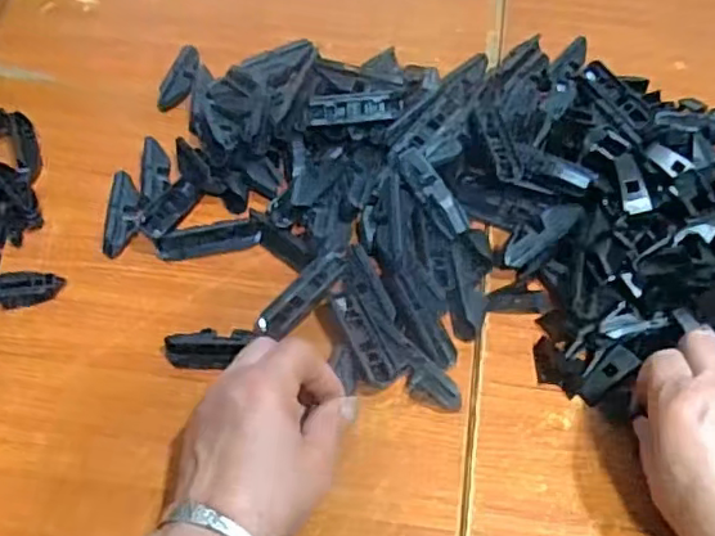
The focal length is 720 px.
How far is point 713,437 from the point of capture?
1.106 feet

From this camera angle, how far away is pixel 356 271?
1.639ft

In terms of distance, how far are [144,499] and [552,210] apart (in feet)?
1.08

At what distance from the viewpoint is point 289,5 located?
0.75 metres

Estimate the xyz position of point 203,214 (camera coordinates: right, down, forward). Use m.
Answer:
(-0.120, -0.042, 0.568)

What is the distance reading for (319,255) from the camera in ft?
1.64

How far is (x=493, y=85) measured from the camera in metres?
0.62

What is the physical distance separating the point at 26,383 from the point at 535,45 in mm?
515

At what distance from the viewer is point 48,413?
0.45 meters

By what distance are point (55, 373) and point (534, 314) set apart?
31.7 centimetres

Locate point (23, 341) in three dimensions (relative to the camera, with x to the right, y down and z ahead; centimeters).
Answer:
(-22.1, 4.9, 48.4)

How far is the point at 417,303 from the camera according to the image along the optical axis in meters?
0.47

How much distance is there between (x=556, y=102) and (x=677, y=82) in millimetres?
157

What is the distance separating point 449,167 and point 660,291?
18.9cm

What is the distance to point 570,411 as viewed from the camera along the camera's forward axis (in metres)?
0.45

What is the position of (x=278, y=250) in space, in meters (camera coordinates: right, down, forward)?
(-0.057, -0.013, 0.528)

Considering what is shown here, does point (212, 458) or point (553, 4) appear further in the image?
point (553, 4)

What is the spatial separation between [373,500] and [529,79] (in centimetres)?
39.5

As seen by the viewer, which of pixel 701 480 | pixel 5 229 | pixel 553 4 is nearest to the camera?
pixel 701 480

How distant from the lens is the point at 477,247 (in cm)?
50.3

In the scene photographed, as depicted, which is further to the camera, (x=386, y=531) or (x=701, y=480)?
(x=386, y=531)

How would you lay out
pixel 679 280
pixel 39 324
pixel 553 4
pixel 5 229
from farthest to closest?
pixel 553 4
pixel 5 229
pixel 39 324
pixel 679 280

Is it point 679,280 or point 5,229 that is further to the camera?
point 5,229
